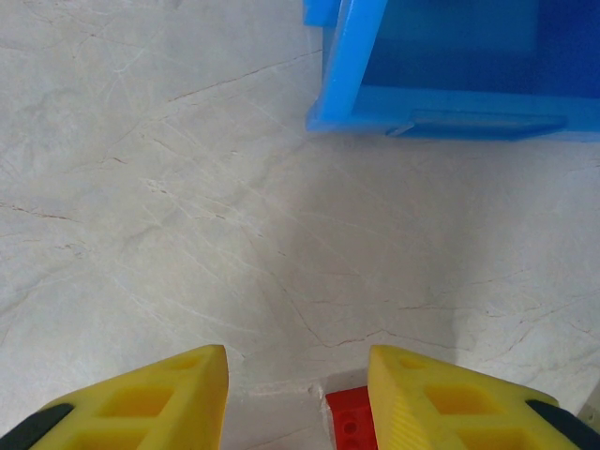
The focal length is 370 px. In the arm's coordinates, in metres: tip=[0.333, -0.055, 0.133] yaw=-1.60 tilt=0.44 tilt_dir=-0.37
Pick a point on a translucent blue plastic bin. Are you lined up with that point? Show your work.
Translucent blue plastic bin: at (463, 69)
Going straight down, the gripper lands at: (264, 282)
Gap right in the picture ≈ 0.115 m
Gap up in the picture ≈ 0.119 m
Picture right, in the arm's axes = (cos(yaw), sin(yaw)) = (cos(-1.60), sin(-1.60)) = (-0.029, -1.000)
Picture up, in the arm's axes = (-sin(yaw), cos(yaw)) = (1.000, -0.029)
Move = gap right × picture right + gap up × picture up = 0.115 × (-0.029, -1.000) + 0.119 × (1.000, -0.029) = (0.116, -0.118) m
Target = tip + move = (0.333, -0.055) + (0.116, -0.118) = (0.449, -0.173) m
Length of the move = √(0.116² + (-0.118)²) = 0.165 m
Lined up (within 0.02 m)? 0.165 ≥ 0.02, so no
